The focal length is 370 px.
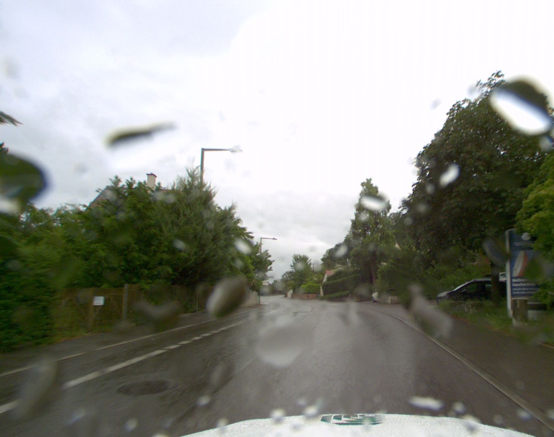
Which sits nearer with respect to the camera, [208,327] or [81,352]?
[81,352]

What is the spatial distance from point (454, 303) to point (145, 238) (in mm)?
12643

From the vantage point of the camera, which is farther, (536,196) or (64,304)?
(64,304)

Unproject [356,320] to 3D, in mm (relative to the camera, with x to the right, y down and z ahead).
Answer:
(3050, 3824, 13381)

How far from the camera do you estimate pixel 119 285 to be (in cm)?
1340

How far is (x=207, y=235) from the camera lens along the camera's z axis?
50.2ft

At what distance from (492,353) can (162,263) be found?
37.3 ft

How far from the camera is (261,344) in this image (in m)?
8.45

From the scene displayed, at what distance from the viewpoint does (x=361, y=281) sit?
4598 cm

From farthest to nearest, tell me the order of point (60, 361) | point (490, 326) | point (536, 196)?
point (490, 326) → point (60, 361) → point (536, 196)

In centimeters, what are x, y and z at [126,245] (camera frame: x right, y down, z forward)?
(-492, 100, 1362)

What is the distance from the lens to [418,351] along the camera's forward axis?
6808 millimetres

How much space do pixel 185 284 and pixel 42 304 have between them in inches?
306

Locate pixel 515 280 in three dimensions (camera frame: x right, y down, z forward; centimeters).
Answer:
(746, 183, 1024)

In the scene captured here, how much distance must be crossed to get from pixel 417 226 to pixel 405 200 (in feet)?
4.95

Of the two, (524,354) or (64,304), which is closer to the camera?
(524,354)

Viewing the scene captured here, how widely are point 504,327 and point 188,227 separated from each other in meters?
11.0

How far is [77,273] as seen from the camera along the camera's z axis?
12.2 meters

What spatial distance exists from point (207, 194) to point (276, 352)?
387 inches

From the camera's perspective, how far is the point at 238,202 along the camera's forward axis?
1895 cm

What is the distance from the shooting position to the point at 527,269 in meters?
10.0

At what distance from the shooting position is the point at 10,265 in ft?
28.1

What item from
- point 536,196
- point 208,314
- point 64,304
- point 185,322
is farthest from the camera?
point 208,314
